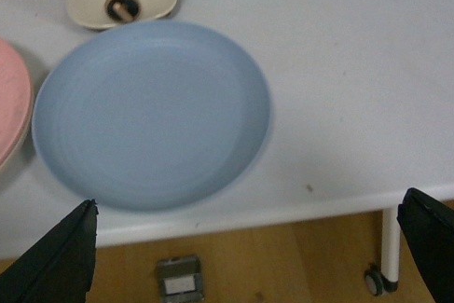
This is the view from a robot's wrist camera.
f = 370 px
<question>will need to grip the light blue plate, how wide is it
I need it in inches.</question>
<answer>Approx. 8.5 inches.</answer>
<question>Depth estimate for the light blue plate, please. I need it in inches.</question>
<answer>Approx. 14.5 inches.</answer>
